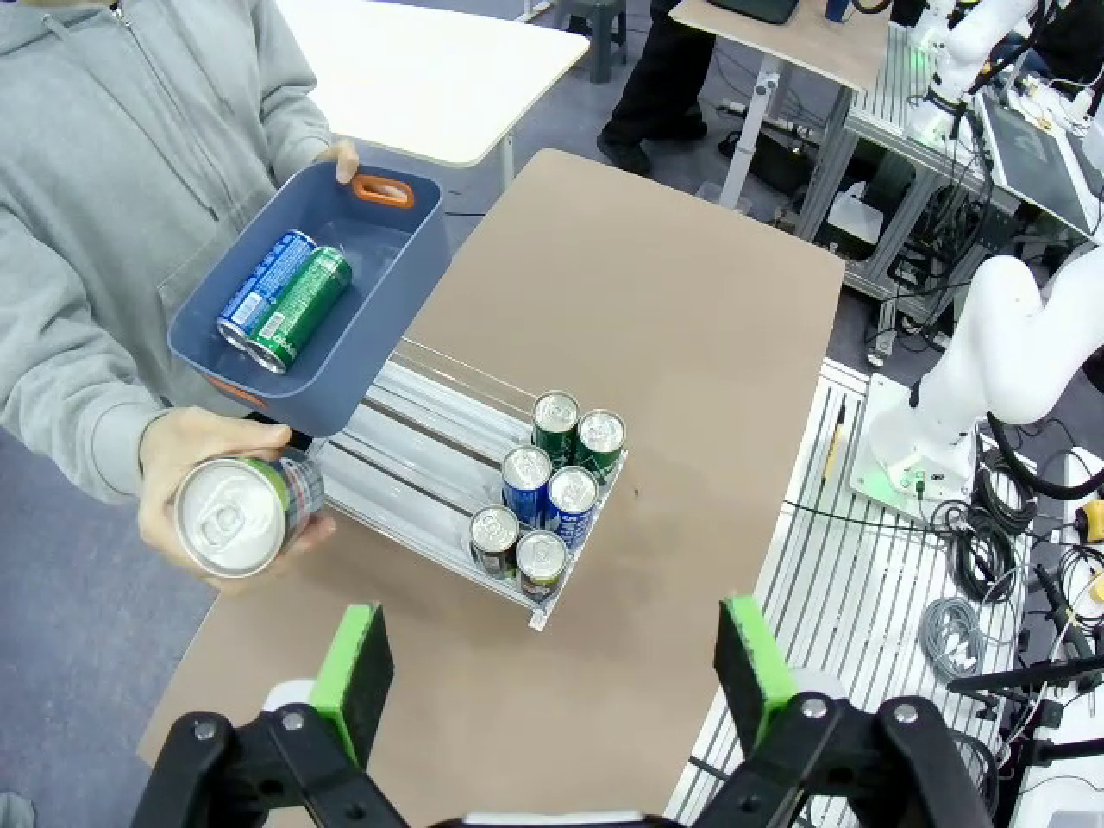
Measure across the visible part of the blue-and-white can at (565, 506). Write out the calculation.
Actual size ≈ 4.7 cm
Edge pixels: (548, 505), (595, 510)
Size in pixels = √((595 - 548)² + (510 - 505)²) = 47 px
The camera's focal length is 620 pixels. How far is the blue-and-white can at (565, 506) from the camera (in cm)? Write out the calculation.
Distance = focal length · actual size / size in pixels = 620 · 4.7 / 47 = 62.0 cm
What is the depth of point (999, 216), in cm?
158.2
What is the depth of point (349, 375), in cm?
54.9
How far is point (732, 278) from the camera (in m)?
0.96
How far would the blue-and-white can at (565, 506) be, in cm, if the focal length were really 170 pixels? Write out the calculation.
Distance = focal length · actual size / size in pixels = 170 · 4.7 / 47 = 17.0 cm
